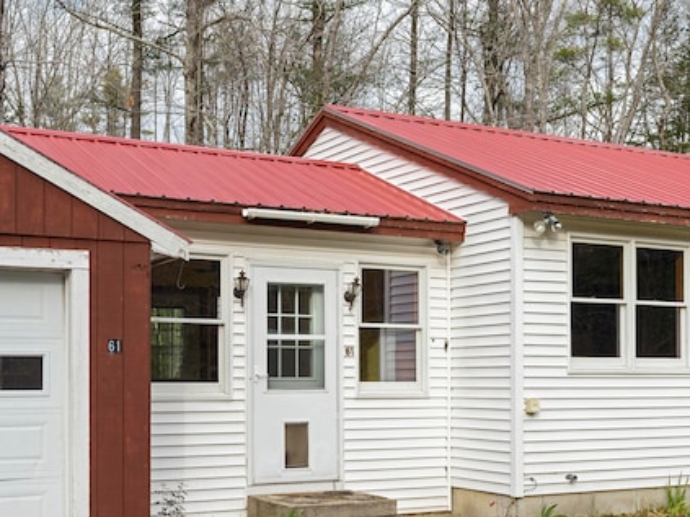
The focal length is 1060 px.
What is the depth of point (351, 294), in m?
10.734
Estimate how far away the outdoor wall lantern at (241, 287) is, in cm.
1010.2
